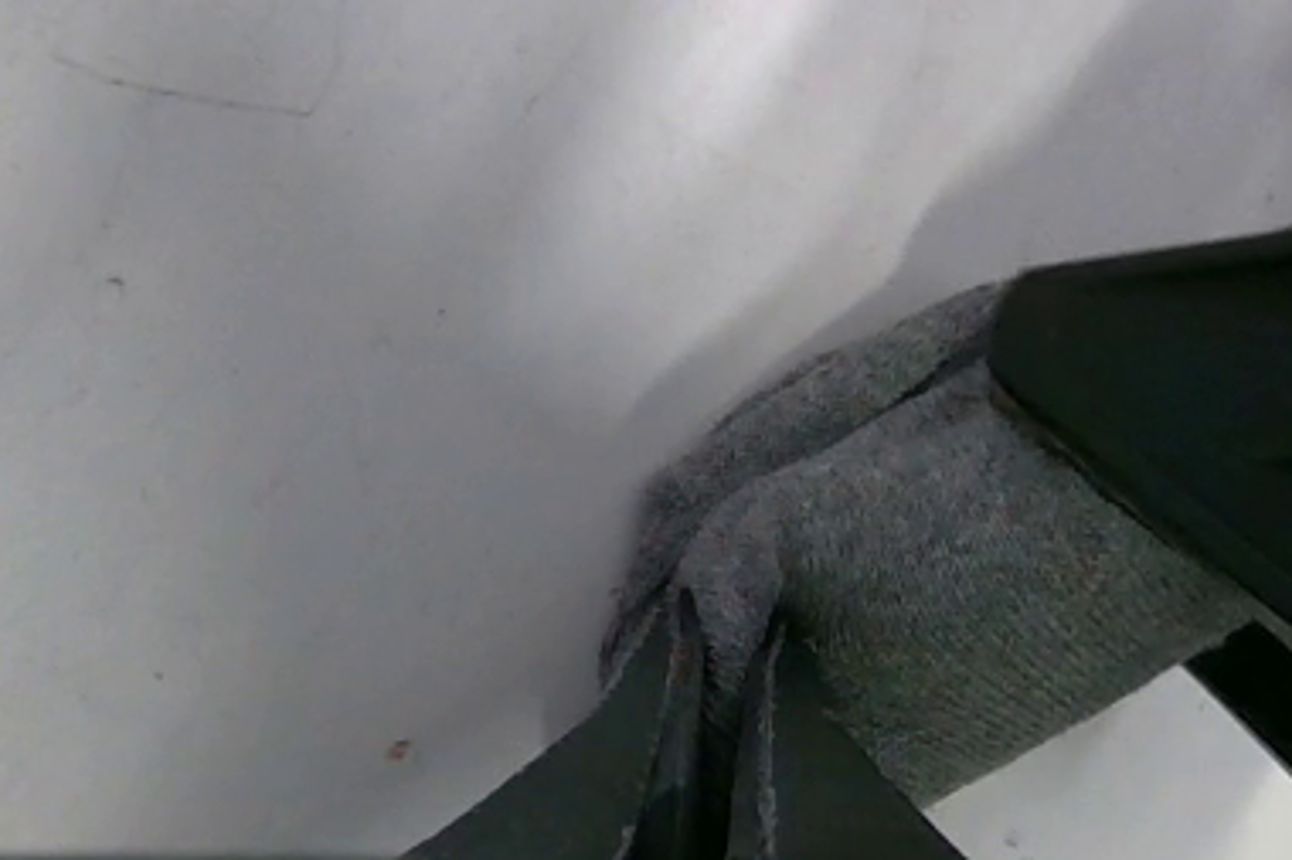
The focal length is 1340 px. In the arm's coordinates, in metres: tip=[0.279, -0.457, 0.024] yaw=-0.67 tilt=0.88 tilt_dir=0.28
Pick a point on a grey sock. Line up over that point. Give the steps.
Grey sock: pixel (970, 579)
Going straight down, the gripper lands at: (671, 607)
Error right in the image ~ 0.015 m
Error up in the image ~ 0.010 m
Image right, in the arm's axes = (cos(yaw), sin(yaw)) = (cos(-0.67), sin(-0.67)) = (0.784, -0.621)
Image up, in the arm's axes = (-sin(yaw), cos(yaw)) = (0.621, 0.784)
Move = error right * image right + error up * image up = 0.015 * (0.784, -0.621) + 0.010 * (0.621, 0.784) = (0.018, -0.001) m
Goal = tip + move = (0.279, -0.457) + (0.018, -0.001) = (0.297, -0.458) m
Length of the move = sqrt(0.018**2 + (-0.001)**2) = 0.018 m
Lined up to begin with (within 0.02 m)? 0.018 < 0.02, so yes
